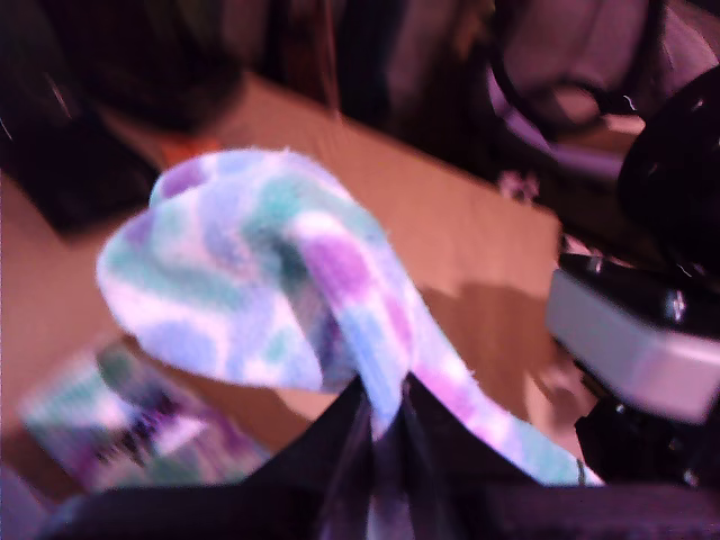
[request] From the camera's point of view, which is nearer: the point at (528, 308) or the point at (498, 73)? Tell me briefly.
[reply] The point at (528, 308), it seems.
[request] Which would the camera see as farther away: the point at (369, 399) or the point at (579, 51)? Tell me briefly.
[reply] Probably the point at (579, 51).
[request] If I drew a straight line from the point at (421, 199) to the point at (369, 399), how long would it be? Measure in cm. Tell me briefly.
[reply] roughly 42.7 cm
[request] Give the 3D distance separating the point at (498, 73) and the point at (161, 329). Measure in cm. Tell me briefly.
[reply] Estimated: 128.2 cm.
[request] Tell me the distance between the camera and the point at (556, 29). Measure in cm. Tell me briefly.
[reply] Its depth is about 111.2 cm.
[request] Let me know the depth of the point at (161, 329). Measure in cm. Tell me briefly.
[reply] Estimated at 13.4 cm.
[request] How far is the point at (579, 51) away from the point at (556, 29)? Measure in cm. Tell me briefly.
[reply] Estimated: 7.5 cm.
[request] Is the gap between the camera and the point at (421, 199) smaller than 20 cm?
[reply] Nope.
